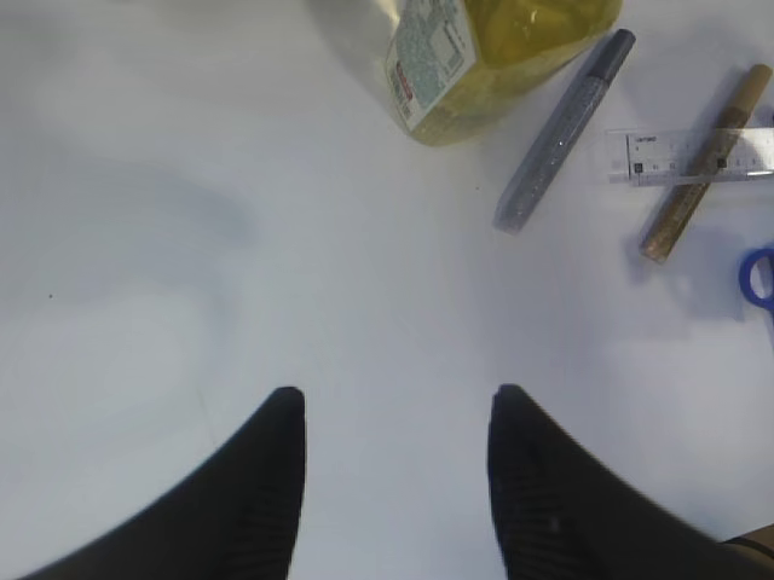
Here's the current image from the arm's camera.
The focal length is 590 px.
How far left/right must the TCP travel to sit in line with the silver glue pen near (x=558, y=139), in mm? right: 89 mm
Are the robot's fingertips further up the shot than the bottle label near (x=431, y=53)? no
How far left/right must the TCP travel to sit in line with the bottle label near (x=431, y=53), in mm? right: 14 mm
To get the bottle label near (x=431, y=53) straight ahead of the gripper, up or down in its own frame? up
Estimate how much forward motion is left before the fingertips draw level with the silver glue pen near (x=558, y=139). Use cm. 22.9 cm
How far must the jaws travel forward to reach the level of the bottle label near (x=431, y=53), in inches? 6.0 in
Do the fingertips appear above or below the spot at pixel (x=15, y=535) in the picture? above
